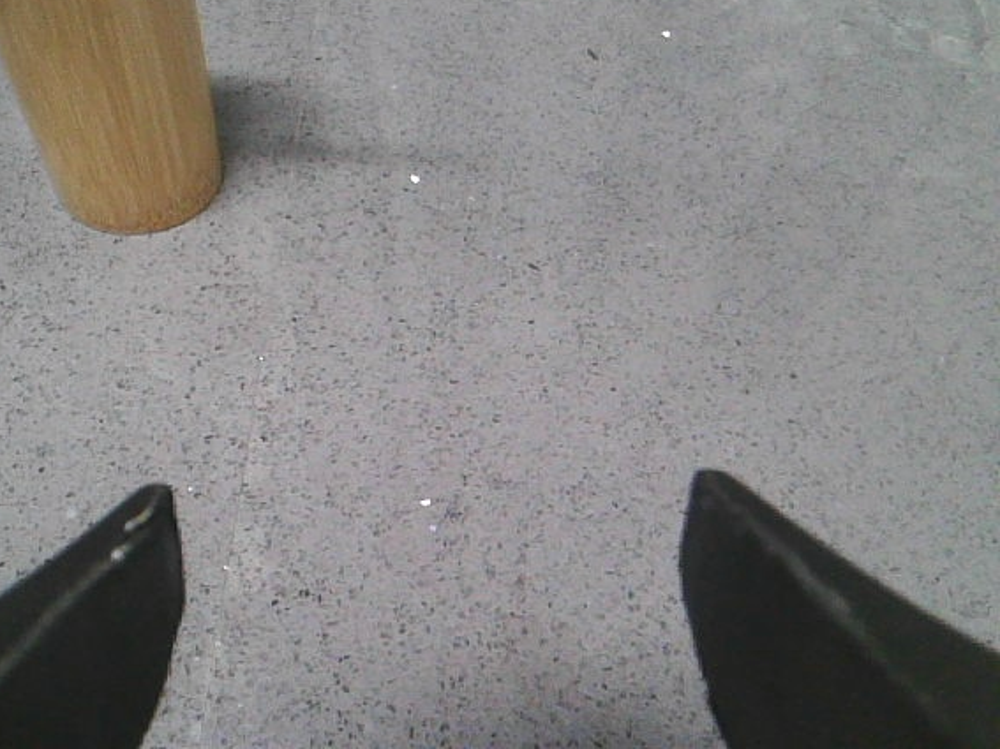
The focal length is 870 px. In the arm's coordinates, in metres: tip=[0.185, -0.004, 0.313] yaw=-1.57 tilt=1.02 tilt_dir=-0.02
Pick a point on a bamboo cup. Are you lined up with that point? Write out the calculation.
Bamboo cup: pixel (101, 53)
Spot straight below the gripper: below the picture
Offset right in the picture ≈ -0.124 m
Offset up in the picture ≈ 0.233 m
Picture right, in the arm's axes = (cos(yaw), sin(yaw)) = (cos(-1.57), sin(-1.57)) = (0.001, -1.000)
Picture up, in the arm's axes = (-sin(yaw), cos(yaw)) = (1.000, 0.001)
Move = offset right × picture right + offset up × picture up = -0.124 × (0.001, -1.000) + 0.233 × (1.000, 0.001) = (0.233, 0.124) m
Goal = tip + move = (0.185, -0.004) + (0.233, 0.124) = (0.418, 0.120) m
Distance to move = √(0.233² + 0.124²) = 0.264 m
Lined up (within 0.02 m)? 0.264 ≥ 0.02, so no
